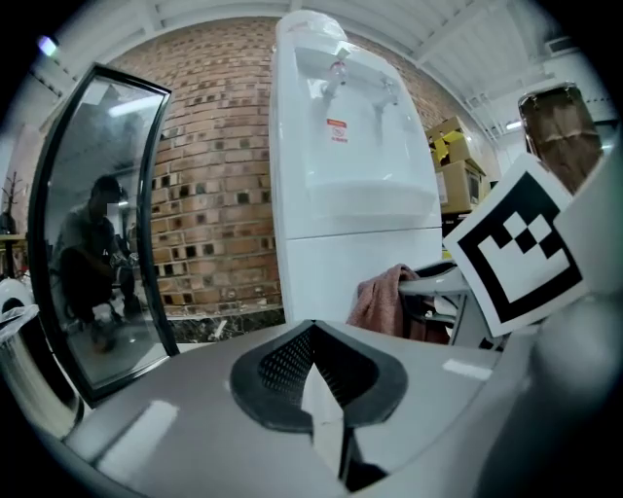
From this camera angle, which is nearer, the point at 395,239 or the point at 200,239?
the point at 395,239

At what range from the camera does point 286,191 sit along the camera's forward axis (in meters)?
0.148

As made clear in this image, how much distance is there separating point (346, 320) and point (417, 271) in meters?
0.109

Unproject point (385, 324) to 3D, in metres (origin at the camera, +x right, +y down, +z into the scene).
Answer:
(0.073, 0.073, 0.124)

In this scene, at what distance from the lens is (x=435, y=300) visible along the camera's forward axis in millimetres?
90

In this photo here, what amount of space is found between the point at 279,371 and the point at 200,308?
627mm

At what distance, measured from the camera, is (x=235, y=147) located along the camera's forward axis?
0.483 metres

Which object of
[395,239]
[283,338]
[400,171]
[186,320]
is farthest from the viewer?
[186,320]

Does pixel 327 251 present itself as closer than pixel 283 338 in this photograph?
No

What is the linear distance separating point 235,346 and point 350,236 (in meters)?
0.151

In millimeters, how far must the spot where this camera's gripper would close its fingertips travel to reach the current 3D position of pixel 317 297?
54

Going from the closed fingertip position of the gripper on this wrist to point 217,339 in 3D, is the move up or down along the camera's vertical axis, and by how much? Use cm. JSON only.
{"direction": "down", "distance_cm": 32.4}

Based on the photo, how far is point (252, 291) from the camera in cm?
54.4

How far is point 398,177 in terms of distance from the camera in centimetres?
22.5

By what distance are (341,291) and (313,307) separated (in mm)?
38

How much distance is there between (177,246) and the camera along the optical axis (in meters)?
0.455

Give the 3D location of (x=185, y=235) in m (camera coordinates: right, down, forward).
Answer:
(-0.479, -0.052, 0.462)

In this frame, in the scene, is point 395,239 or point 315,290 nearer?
point 315,290

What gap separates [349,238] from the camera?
0.168 meters

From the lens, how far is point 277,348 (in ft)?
0.219

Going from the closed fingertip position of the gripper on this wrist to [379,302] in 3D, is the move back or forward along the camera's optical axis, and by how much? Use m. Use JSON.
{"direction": "forward", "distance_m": 0.028}

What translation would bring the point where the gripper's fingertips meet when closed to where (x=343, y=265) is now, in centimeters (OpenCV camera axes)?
(3.0, -3.5, 5.9)

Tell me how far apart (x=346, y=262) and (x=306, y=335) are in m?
0.100

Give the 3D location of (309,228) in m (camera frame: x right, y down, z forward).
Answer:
(-0.002, -0.023, 0.156)

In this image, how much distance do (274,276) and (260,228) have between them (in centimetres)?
19.6

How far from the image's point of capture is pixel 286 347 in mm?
72

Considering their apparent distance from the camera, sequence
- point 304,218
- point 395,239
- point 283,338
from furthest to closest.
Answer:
point 395,239 > point 304,218 > point 283,338
